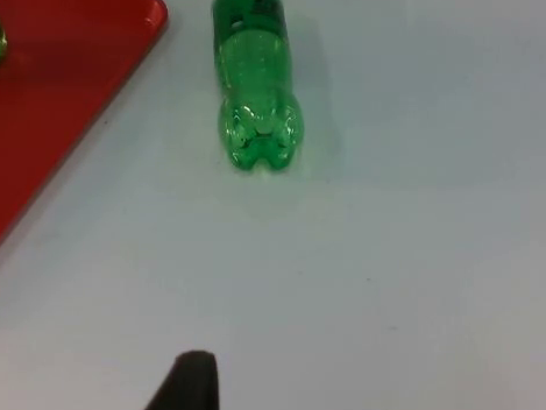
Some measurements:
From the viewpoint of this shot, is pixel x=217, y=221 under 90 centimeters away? yep
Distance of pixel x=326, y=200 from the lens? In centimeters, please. approximately 49.3 centimeters
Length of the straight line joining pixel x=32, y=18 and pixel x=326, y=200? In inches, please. approximately 13.2 inches
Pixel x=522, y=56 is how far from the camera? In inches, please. approximately 23.2 inches
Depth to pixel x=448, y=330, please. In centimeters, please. approximately 42.6 centimeters
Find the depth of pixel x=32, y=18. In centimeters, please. approximately 63.7 centimeters
